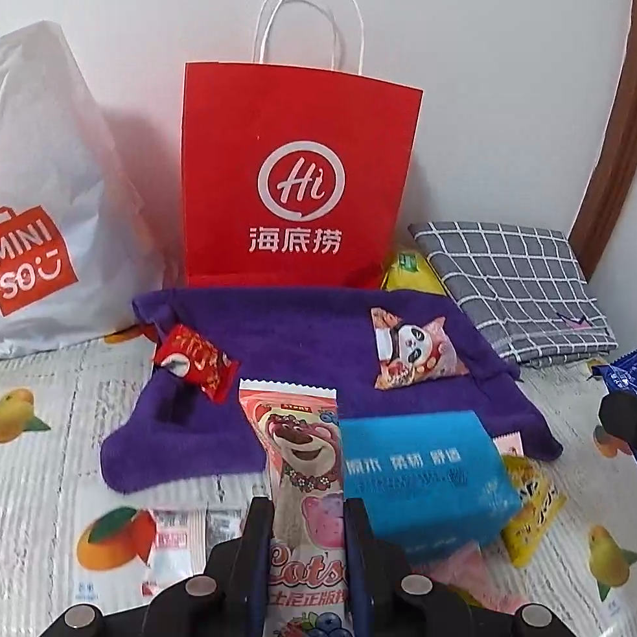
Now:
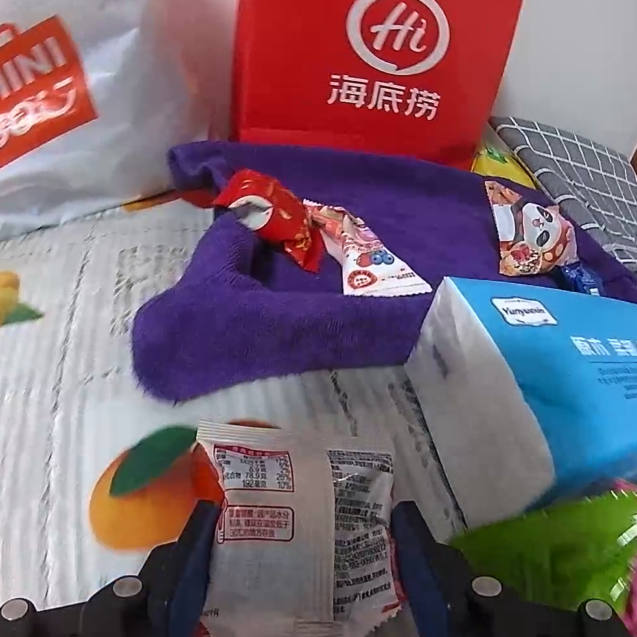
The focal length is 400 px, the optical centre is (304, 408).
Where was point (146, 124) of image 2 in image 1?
[113, 283]
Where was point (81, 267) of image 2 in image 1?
[73, 393]
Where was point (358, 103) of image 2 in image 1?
[273, 248]
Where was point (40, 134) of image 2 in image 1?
[39, 291]
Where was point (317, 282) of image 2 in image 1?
[221, 412]
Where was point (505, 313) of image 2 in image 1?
hidden
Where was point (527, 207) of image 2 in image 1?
[402, 329]
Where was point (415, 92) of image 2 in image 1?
[319, 232]
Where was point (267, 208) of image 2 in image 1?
[187, 363]
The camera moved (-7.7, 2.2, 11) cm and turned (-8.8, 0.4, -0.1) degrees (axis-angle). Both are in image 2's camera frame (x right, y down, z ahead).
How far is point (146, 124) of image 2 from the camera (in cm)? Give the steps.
Match in image 1: (113, 283)
Lens distortion: too large to triangulate
Estimated depth ≈ 20.3 cm
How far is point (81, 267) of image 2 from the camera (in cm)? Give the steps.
Match in image 1: (73, 393)
Lens distortion: too large to triangulate
Estimated depth ≈ 20.2 cm
